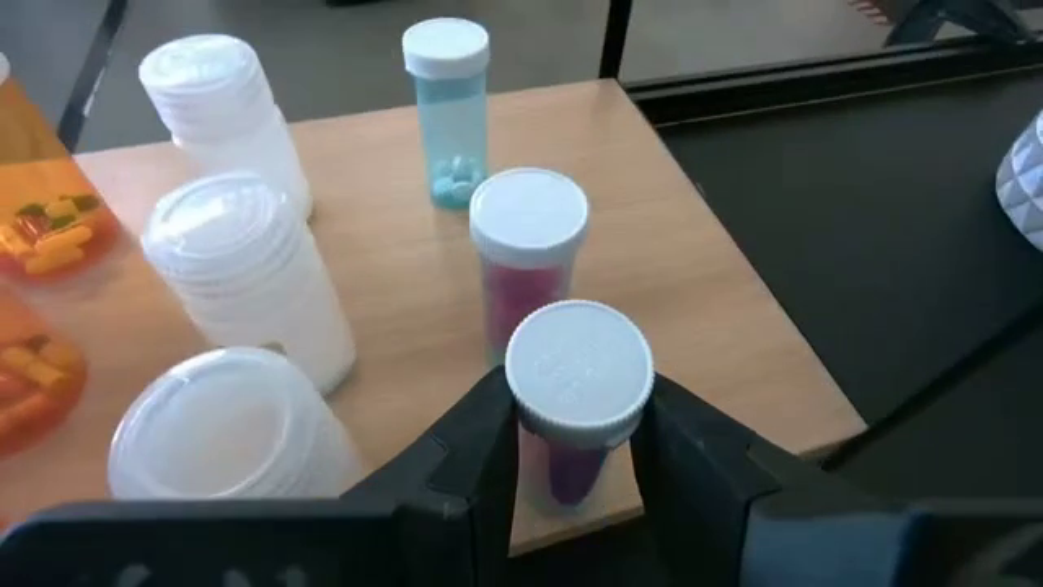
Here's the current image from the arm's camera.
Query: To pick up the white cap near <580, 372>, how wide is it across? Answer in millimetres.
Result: 26 millimetres
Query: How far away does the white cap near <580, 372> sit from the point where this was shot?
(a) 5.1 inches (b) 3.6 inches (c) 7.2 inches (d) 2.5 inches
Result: (b)
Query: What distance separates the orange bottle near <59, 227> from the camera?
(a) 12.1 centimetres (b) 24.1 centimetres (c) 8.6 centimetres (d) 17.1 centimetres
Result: (d)
